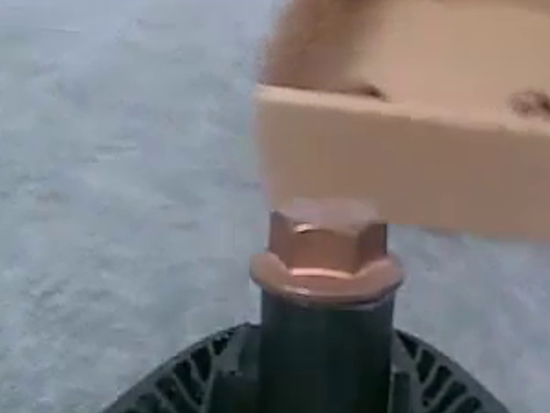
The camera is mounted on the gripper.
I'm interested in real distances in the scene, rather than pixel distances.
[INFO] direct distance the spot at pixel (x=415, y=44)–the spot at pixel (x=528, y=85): 3 in
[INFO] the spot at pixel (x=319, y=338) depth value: 5 in
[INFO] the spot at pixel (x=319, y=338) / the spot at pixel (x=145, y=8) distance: 16 in
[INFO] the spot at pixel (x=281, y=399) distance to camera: 5 in
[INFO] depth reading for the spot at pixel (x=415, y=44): 18 in
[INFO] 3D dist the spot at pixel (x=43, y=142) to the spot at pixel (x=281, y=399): 12 in
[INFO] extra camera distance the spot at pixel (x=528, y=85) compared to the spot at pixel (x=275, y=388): 12 in
